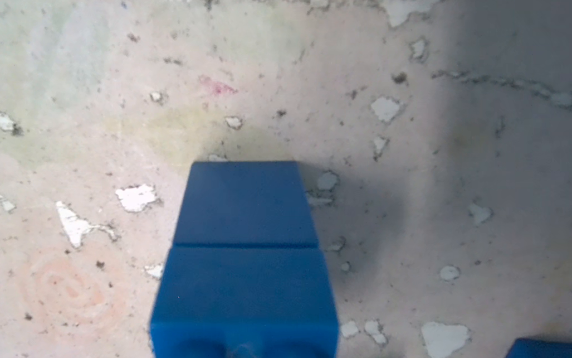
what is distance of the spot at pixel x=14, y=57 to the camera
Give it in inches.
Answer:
That's 3.5 inches.
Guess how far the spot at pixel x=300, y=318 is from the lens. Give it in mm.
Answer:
Roughly 63 millimetres from the viewpoint.
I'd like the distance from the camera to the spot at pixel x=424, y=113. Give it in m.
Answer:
0.111 metres from the camera.
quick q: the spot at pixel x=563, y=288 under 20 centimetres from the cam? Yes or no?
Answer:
Yes.
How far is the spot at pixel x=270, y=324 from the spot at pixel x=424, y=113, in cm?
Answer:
Straight line: 7.5 centimetres.
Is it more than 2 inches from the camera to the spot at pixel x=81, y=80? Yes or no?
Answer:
Yes.
